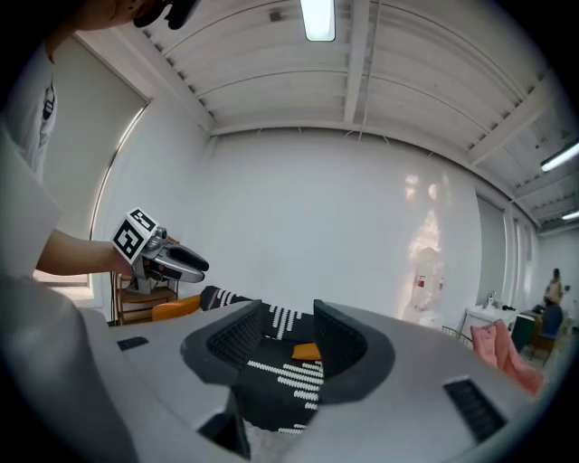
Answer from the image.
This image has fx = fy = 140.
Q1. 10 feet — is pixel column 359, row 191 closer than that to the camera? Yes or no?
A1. yes

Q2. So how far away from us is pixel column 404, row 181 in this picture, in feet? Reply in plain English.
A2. 3.9 feet from the camera.

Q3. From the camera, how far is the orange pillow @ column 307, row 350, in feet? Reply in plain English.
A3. I'd say 2.8 feet.

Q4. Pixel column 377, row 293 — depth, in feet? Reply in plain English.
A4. 3.6 feet.

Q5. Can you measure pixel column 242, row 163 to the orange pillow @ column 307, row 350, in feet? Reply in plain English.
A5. Around 6.7 feet.

